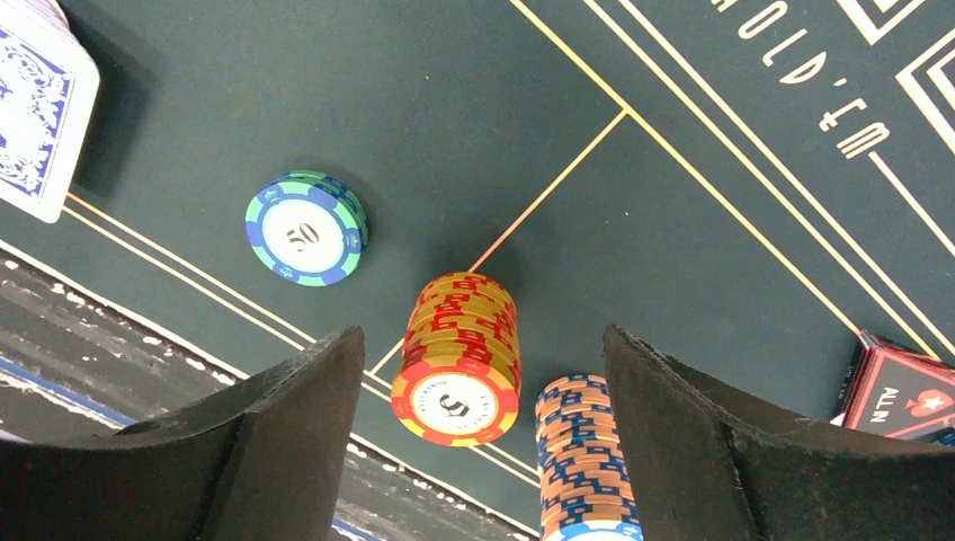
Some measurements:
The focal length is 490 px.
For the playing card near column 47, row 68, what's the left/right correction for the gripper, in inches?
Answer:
Roughly 4.8 in to the left.
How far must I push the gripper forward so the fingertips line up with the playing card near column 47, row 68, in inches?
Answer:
Estimated 2.1 in.
